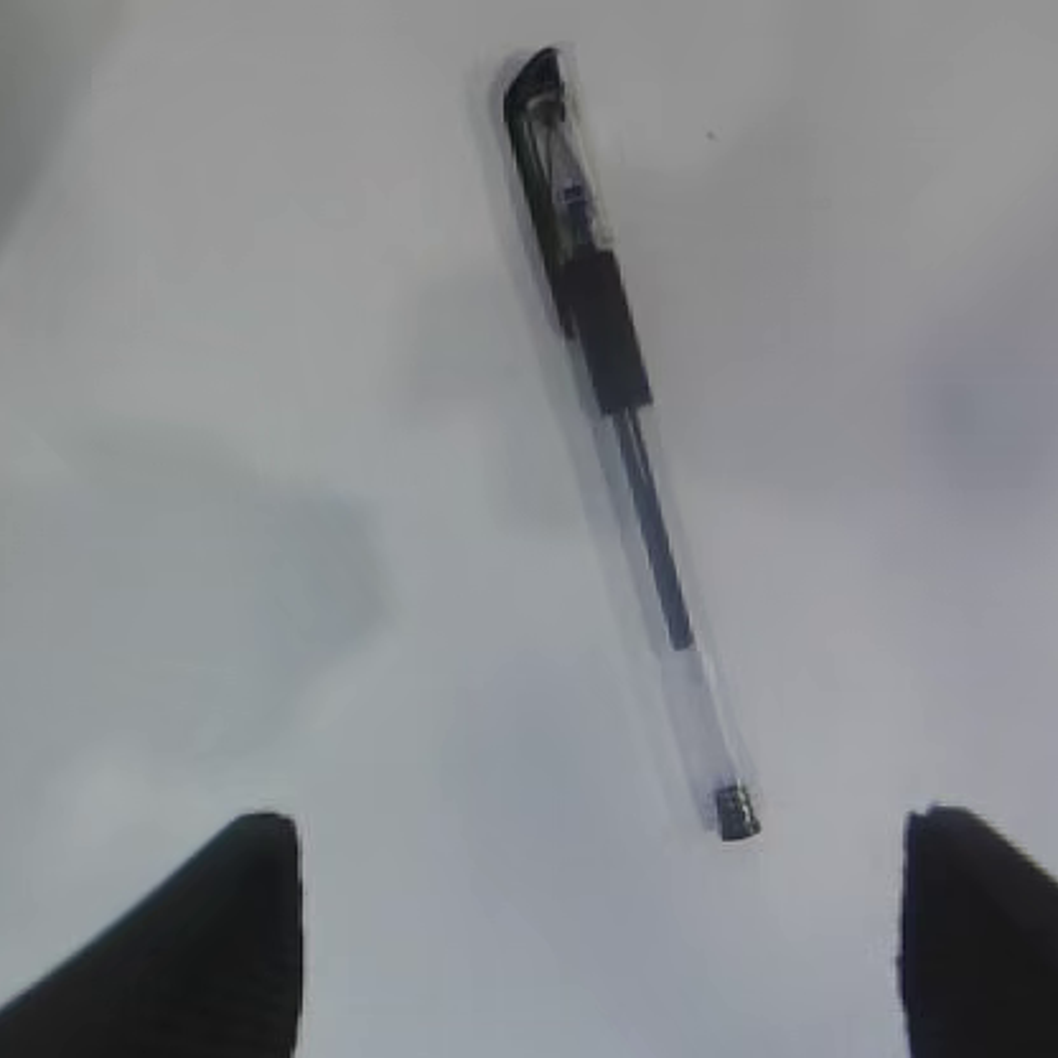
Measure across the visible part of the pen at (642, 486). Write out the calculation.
Actual size: about 15.0 cm
Endpoints: (524, 63), (741, 840)
Apparent size = sqrt((741 - 524)^2 + (840 - 63)^2) = 807 px
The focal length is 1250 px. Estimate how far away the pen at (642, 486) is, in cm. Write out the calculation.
Depth = focal length * actual size / apparent size = 1250 * 15.0 / 807 = 23.2 cm
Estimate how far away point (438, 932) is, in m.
0.231
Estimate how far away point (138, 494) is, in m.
0.226
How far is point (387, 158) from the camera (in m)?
0.235
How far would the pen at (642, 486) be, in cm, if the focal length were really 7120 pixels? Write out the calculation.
Depth = focal length * actual size / apparent size = 7120 * 15.0 / 807 = 132.3 cm
